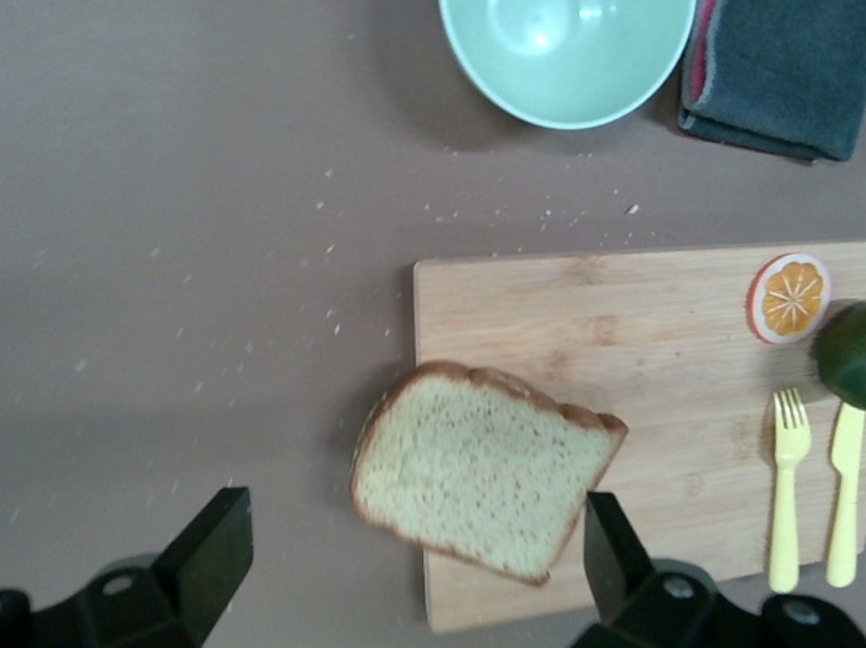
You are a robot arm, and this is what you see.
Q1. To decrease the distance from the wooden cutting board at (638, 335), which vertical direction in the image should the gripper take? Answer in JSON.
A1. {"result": "up"}

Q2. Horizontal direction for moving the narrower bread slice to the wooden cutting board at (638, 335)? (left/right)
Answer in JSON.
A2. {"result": "right"}

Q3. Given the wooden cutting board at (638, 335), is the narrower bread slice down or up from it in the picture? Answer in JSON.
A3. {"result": "down"}

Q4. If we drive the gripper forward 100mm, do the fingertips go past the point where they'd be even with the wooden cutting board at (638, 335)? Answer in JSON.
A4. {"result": false}

